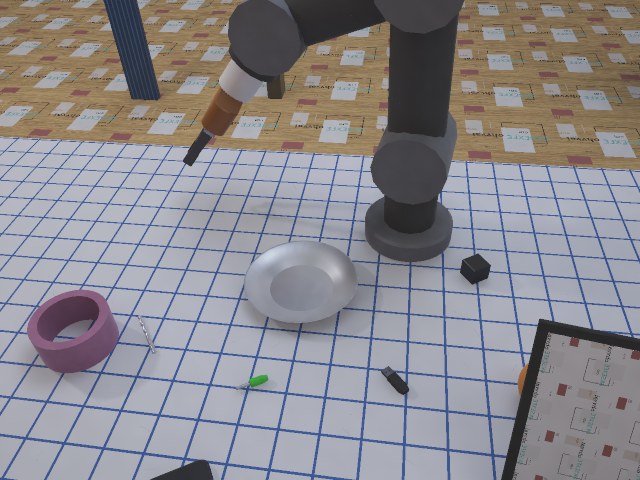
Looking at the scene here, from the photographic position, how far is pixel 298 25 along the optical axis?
2.292 ft

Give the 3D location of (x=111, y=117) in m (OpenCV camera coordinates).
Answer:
(-0.919, -0.540, 2.425)

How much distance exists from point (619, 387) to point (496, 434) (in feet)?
0.539

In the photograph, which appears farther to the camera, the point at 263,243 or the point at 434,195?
the point at 263,243

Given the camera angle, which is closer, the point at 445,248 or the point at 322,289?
the point at 322,289

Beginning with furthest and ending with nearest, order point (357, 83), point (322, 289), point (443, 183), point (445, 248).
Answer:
point (357, 83), point (445, 248), point (322, 289), point (443, 183)

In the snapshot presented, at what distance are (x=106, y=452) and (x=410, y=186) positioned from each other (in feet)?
1.613

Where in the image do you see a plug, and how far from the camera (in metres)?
[395,380], 0.660 metres

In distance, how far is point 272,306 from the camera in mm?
754

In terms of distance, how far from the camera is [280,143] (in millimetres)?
2218

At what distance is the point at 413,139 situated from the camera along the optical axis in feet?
2.290

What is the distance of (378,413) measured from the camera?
2.093 feet

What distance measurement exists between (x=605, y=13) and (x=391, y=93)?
3.107 meters

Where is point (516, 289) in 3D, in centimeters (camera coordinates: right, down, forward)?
(27.7, 7.0, 77.5)

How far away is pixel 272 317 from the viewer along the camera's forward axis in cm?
72.4

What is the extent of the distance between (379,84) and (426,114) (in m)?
1.981

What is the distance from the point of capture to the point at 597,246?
2.742 feet

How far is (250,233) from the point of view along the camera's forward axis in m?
0.885

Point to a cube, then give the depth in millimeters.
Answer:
(475, 268), 769 millimeters
